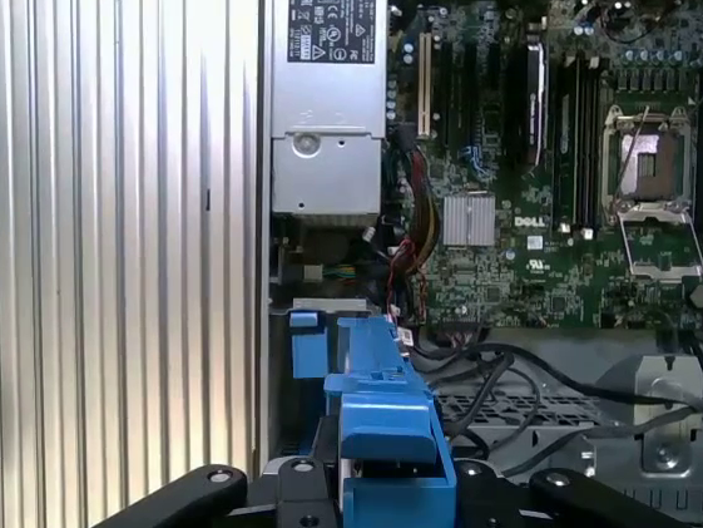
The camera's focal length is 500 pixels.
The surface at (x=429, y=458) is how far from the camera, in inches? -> roughly 4.0 inches
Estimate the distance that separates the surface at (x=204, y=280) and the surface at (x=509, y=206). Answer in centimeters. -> roughly 27.6 centimeters
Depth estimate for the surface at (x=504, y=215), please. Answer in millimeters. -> roughly 439 millimeters
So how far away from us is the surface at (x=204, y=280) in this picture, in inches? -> roughly 17.3 inches
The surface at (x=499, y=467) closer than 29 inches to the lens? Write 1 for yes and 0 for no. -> 1
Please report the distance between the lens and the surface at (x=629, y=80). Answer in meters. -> roughly 0.437 meters
